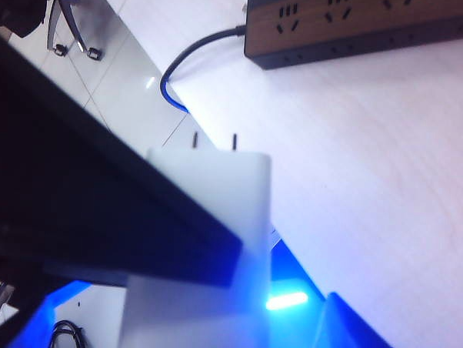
How far away along the pointing direction is the power strip from the gripper fingertips?
A. 129 millimetres
B. 240 millimetres
Answer: B
Determine the lateral and vertical displacement of the end effector required to align it with the power strip in the gripper's own frame.
A. 71 millimetres left, then 31 millimetres down
B. 71 millimetres right, then 31 millimetres up
C. 71 millimetres left, then 31 millimetres up
D. 71 millimetres right, then 31 millimetres down
Answer: B
